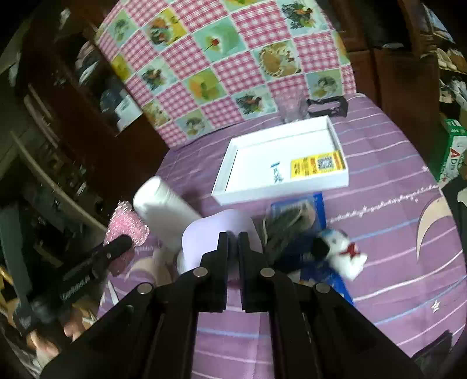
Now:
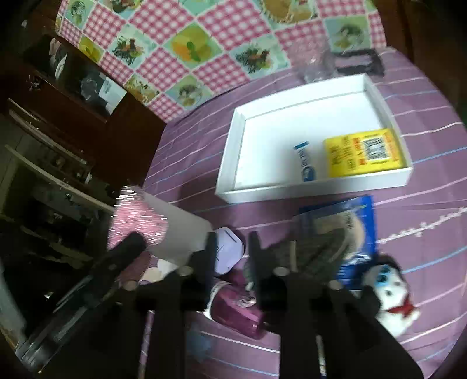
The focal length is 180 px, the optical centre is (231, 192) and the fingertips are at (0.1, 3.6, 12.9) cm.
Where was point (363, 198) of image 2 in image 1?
[314, 193]
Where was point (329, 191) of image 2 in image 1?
[292, 191]
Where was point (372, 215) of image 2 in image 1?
[321, 204]
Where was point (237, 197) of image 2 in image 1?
[227, 198]
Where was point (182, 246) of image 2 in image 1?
[176, 228]
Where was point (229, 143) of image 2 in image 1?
[224, 163]
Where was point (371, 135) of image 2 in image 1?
[323, 155]
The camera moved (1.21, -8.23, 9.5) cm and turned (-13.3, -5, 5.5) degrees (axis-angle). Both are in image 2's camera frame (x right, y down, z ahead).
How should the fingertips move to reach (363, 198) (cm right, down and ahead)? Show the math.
Match in image 1: (314, 193)
Lens distortion: large, but it has little effect on this depth
With the camera's turn undone = (314, 193) rotated by (13.3, 5, -5.5) degrees = (335, 140)
Shift in y = 140 - 198 = -58 px
Pixels from centre = 140 - 192 = -52 px
Depth = (focal length × move down - pixels from centre × move ahead) / shift = (180 × (-8.23) - (-52) × 9.5) / (-58) = (-1481.4 - (-494)) / (-58) = -987.4 / (-58) = 17.0 cm
Right of the camera ≈ 15.6 cm
Down from the camera ≈ 0.7 cm
Offset = (right, down, depth) - fingertips = (15.6, 0.7, 17.0) - (0.1, 3.6, 12.9) = (15.5, -2.9, 4.1) cm
Is that point where the fingertips would close? no
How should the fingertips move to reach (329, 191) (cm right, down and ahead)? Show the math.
Match in image 1: (292, 191)
Lens distortion: large, but it has little effect on this depth
With the camera's turn undone = (292, 191) rotated by (13.3, 5, -5.5) degrees = (310, 140)
Shift in y = 140 - 191 = -51 px
Pixels from centre = 140 - 192 = -52 px
Depth = (focal length × move down - pixels from centre × move ahead) / shift = (180 × (-8.23) - (-52) × 9.5) / (-51) = (-1481.4 - (-494)) / (-51) = -987.4 / (-51) = 19.4 cm
Right of the camera ≈ 11.9 cm
Down from the camera ≈ 0.0 cm
Offset = (right, down, depth) - fingertips = (11.9, 0.0, 19.4) - (0.1, 3.6, 12.9) = (11.8, -3.6, 6.5) cm
Is that point where the fingertips would close? no
